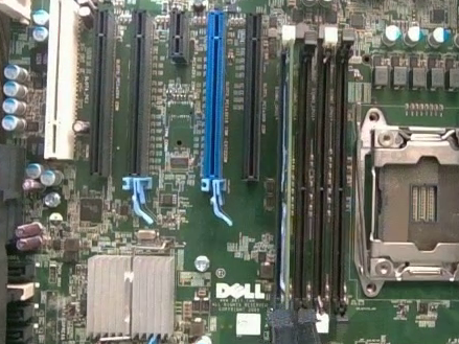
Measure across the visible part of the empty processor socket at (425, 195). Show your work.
Physical size ≈ 8.4 cm
Opposite edges: (425, 128), (425, 280)
Apparent size = 280 - 128 = 152 px
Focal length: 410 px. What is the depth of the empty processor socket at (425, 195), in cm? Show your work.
Depth = focal length · physical size / apparent size = 410 · 8.4 / 152 = 22.7 cm
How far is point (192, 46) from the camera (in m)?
0.230
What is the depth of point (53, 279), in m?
0.224
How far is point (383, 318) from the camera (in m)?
0.228
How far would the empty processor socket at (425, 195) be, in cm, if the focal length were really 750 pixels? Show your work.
Depth = focal length · physical size / apparent size = 750 · 8.4 / 152 = 41.4 cm
